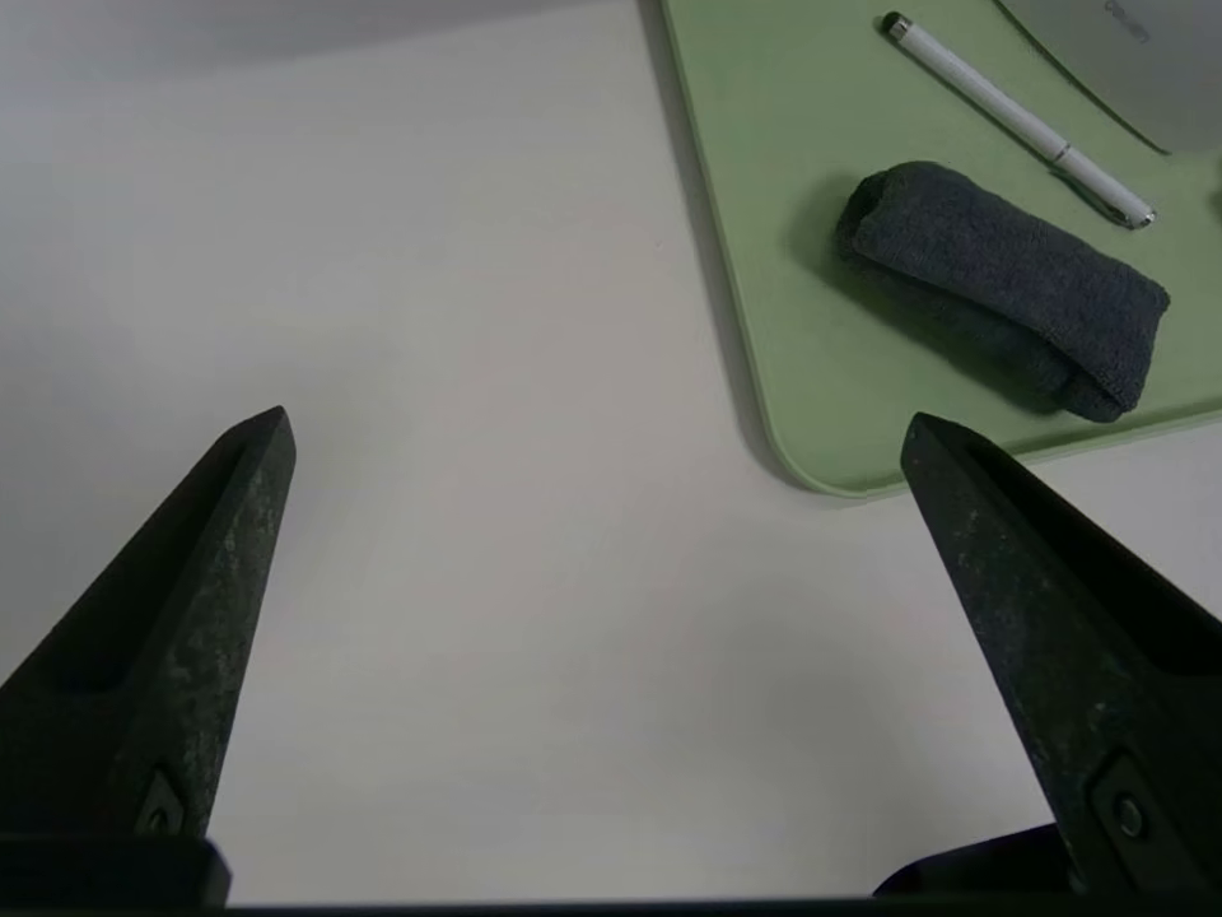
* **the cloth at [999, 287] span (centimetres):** 12.5
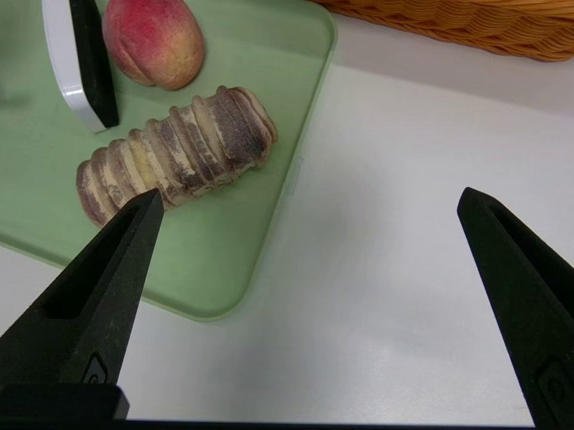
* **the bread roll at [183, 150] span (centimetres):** 14.7
